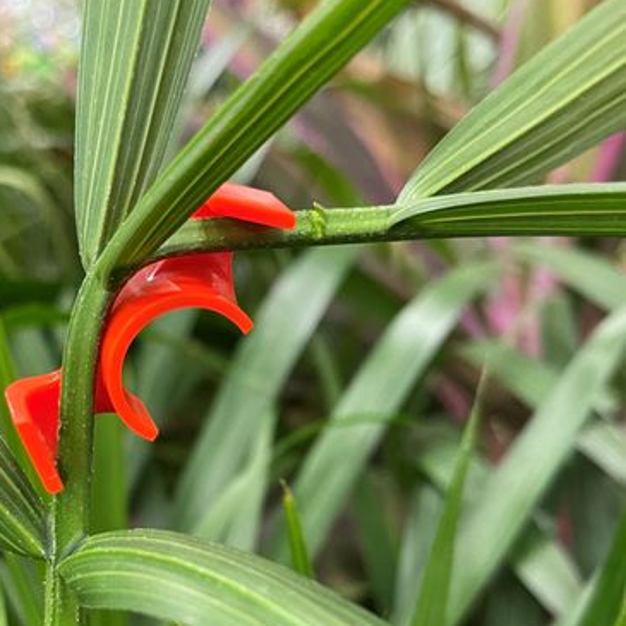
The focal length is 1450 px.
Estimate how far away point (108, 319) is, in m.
0.137
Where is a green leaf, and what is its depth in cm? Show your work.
Pixel: (378, 398)
Edge pixels: (278, 556), (474, 264)
Apparent size = √((474 - 278)² + (556 - 264)²) = 352 px
Actual size ≈ 6.7 cm
Distance from the camera = focal length · actual size / apparent size = 1450 · 6.7 / 352 = 27.6 cm
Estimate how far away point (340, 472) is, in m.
0.257
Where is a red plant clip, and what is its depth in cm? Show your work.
Pixel: (136, 318)
Edge pixels: (26, 448), (270, 194)
Apparent size = √((270 - 26)² + (448 - 194)²) = 352 px
Actual size ≈ 3.4 cm
Distance from the camera = focal length · actual size / apparent size = 1450 · 3.4 / 352 = 14.0 cm
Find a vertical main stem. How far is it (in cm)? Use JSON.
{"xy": [64, 537], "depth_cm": 14.1}
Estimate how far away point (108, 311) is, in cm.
13.5
